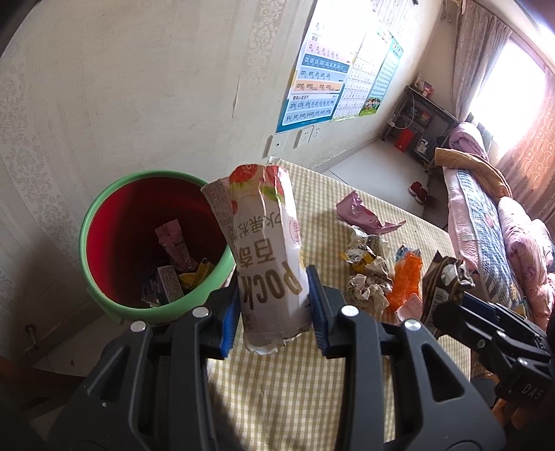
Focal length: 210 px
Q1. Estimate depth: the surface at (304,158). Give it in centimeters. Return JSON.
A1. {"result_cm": 98.4}

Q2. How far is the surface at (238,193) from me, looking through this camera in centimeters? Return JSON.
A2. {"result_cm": 10.3}

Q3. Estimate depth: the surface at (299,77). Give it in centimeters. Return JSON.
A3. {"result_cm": 54.7}

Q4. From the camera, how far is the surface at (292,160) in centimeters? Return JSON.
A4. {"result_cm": 90.9}

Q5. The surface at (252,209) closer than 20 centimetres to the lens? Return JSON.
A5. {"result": true}

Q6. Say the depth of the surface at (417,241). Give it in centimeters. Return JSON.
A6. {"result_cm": 41.5}

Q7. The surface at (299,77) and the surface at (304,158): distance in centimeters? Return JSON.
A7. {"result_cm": 46.5}

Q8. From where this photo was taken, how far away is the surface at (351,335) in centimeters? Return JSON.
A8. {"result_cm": 6.6}

